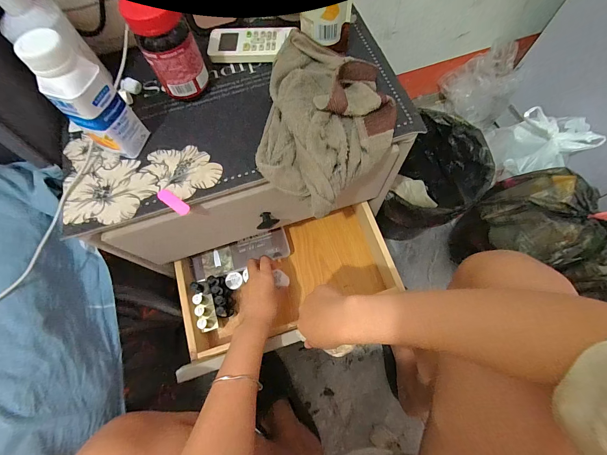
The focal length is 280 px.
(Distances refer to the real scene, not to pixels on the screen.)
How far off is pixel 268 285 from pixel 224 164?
195 millimetres

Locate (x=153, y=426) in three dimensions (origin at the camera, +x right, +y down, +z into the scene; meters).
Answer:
(-0.158, 0.209, 0.298)

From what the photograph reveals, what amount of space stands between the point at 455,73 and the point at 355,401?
2.994ft

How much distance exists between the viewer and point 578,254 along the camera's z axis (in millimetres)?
544

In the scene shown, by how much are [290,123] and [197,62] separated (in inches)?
5.91

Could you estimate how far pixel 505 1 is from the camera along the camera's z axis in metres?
0.671

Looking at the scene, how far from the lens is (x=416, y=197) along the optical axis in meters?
0.768

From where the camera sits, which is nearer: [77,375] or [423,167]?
[77,375]

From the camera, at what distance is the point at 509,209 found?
1.890ft

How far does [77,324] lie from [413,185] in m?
0.751

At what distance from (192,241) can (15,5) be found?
0.353m

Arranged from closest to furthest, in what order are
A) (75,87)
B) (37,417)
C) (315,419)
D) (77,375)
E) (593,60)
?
1. (75,87)
2. (37,417)
3. (77,375)
4. (315,419)
5. (593,60)

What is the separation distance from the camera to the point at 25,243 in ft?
1.184

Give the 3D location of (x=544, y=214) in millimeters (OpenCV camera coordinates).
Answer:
(453, -25, 534)

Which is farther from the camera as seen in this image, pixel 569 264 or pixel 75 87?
pixel 569 264

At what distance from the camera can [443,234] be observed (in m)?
0.775

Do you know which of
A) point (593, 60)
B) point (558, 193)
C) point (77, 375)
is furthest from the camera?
point (593, 60)

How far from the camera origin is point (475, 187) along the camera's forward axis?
57.0cm

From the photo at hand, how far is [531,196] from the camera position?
56.6cm

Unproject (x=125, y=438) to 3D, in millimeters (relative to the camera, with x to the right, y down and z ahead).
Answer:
(-176, 207, 279)

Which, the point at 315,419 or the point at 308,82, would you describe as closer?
the point at 308,82

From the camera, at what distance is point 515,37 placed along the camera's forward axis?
75.2cm

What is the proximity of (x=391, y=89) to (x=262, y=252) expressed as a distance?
0.360m
